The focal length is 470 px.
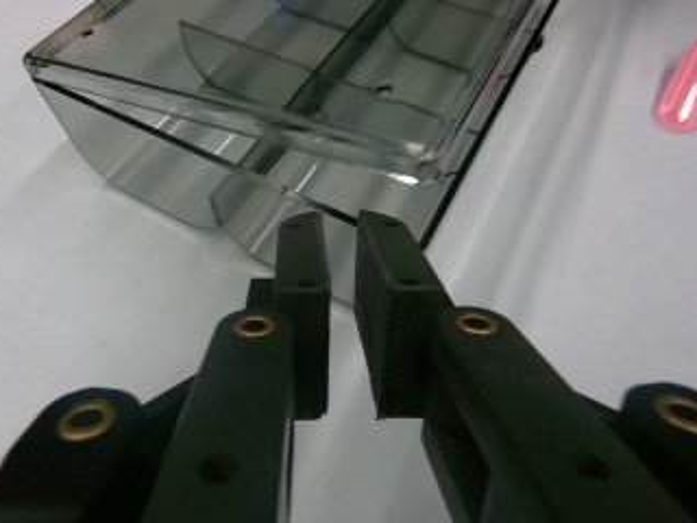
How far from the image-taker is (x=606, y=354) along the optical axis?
146 millimetres

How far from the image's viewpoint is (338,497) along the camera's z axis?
0.395 ft

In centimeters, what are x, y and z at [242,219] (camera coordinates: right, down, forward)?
(-3.3, -1.3, 14.4)

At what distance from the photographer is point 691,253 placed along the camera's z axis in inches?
6.54

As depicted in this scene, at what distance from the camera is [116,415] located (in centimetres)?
5.8

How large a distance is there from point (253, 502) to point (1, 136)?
0.641ft

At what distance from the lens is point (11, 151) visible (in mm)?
171

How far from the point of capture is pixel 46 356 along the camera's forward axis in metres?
0.132

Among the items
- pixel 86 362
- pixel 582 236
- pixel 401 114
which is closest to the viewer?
pixel 86 362

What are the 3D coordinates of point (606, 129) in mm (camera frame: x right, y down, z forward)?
(101, -52, 194)

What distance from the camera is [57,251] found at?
0.150m

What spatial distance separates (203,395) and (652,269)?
0.511ft

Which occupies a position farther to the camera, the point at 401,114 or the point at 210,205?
the point at 401,114

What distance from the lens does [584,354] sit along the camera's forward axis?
14.5 centimetres

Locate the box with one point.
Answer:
(282, 99)

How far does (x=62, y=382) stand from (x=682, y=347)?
0.599ft

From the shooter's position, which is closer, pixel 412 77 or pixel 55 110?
pixel 55 110
